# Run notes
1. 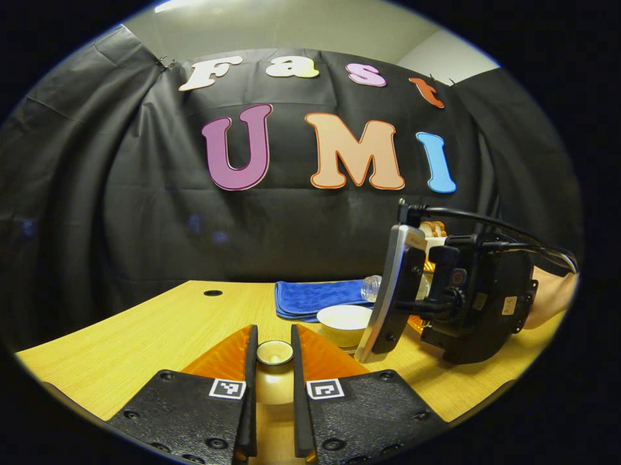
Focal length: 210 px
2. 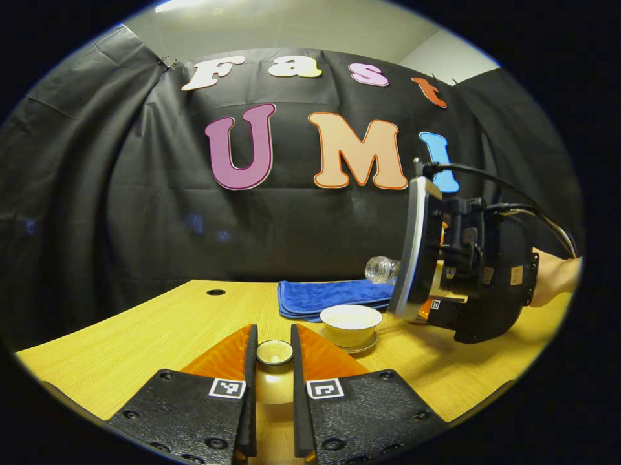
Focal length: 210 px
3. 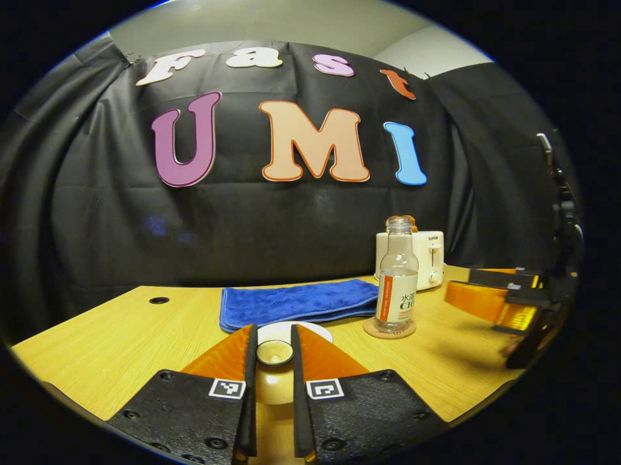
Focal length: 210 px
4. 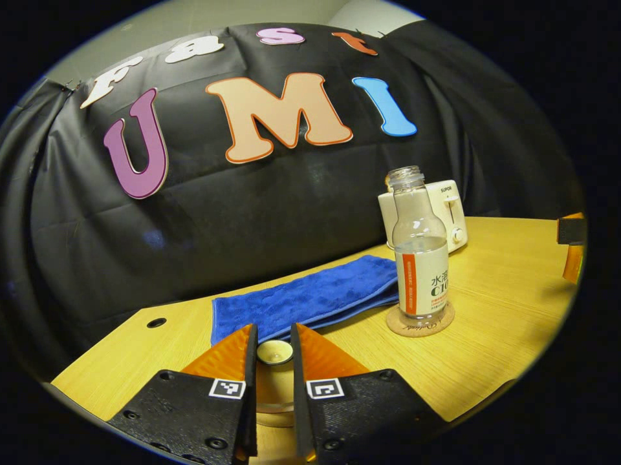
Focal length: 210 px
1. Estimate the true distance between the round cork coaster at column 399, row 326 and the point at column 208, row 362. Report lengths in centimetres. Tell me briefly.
Around 21.1 centimeters.
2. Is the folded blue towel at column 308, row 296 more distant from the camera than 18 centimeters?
yes
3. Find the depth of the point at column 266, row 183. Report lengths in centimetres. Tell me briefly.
46.6 centimeters.
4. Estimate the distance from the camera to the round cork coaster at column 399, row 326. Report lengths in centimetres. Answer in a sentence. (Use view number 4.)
It's roughly 20.7 centimeters from the lens.
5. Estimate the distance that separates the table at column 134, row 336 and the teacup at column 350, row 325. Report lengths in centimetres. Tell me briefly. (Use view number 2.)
About 31.0 centimeters, straight-line.
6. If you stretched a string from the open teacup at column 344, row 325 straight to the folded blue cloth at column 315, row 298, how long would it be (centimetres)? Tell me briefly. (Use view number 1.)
Close to 18.6 centimeters.
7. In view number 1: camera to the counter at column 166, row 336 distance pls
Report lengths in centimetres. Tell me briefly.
Looks like 21.5 centimeters.
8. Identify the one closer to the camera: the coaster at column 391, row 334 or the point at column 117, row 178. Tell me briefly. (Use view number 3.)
Closer: the coaster at column 391, row 334
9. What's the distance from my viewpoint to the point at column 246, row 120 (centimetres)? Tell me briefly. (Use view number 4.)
Roughly 42.3 centimeters.
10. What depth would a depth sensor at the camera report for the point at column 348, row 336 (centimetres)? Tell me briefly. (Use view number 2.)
About 21.8 centimeters.
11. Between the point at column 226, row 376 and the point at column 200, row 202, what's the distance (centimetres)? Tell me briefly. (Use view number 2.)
Just about 64.4 centimeters.
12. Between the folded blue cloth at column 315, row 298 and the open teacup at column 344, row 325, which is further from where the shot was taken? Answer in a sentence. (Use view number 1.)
That's the folded blue cloth.
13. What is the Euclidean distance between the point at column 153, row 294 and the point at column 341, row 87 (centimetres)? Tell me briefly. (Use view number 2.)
~113.5 centimeters
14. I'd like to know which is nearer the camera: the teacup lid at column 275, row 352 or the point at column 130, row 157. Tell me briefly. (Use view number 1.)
the teacup lid at column 275, row 352
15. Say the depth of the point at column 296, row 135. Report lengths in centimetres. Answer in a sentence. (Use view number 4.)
Its depth is about 46.6 centimeters.
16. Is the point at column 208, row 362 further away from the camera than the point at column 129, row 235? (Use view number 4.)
no
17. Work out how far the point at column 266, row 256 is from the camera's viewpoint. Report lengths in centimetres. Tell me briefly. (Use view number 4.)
50.3 centimeters.
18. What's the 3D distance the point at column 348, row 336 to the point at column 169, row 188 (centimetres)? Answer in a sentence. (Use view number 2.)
It's about 70.4 centimeters.
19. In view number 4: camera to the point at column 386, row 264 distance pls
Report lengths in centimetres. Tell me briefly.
Close to 32.7 centimeters.
